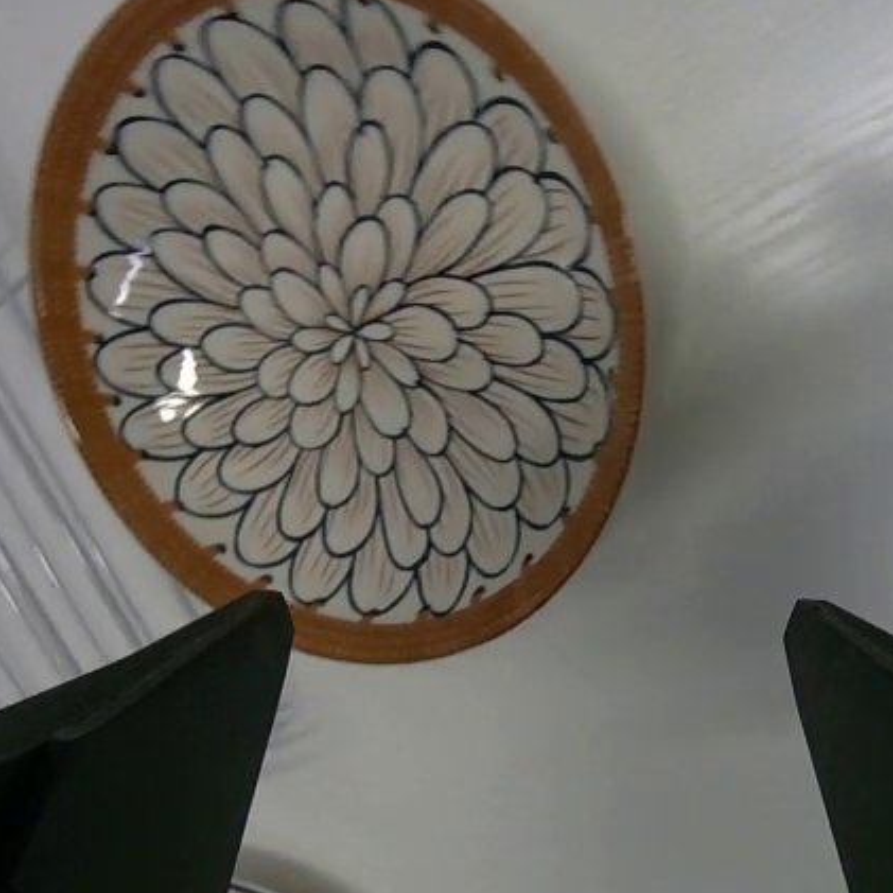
Which of the dish rack at (3,582) and the plate at (336,289) sits nearer to my fingertips?
Answer:
The plate
